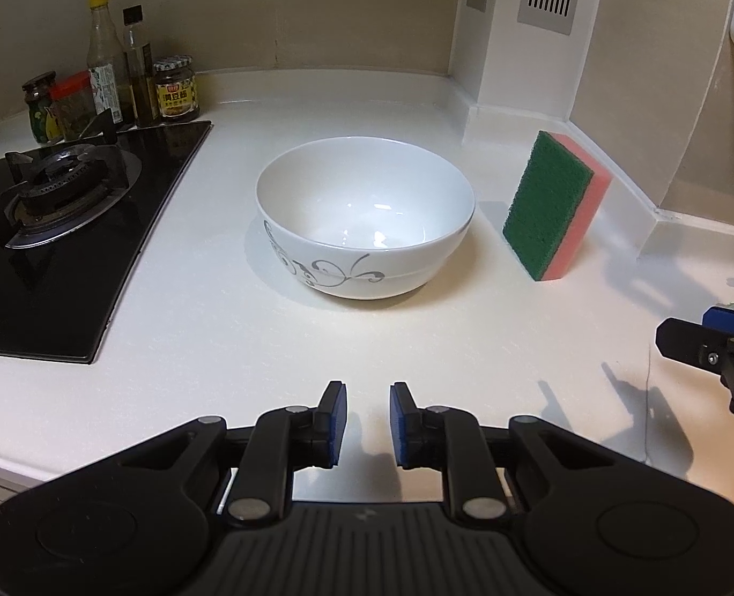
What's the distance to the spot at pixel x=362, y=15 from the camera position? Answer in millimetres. 503 millimetres
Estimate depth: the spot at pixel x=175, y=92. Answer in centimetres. 48.1 centimetres
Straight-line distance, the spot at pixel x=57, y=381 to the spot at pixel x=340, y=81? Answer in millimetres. 563 millimetres
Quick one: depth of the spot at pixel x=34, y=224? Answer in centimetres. 31.7 centimetres
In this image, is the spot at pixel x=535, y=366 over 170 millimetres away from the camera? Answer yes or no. Yes
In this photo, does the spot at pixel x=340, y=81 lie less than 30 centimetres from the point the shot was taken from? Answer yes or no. No
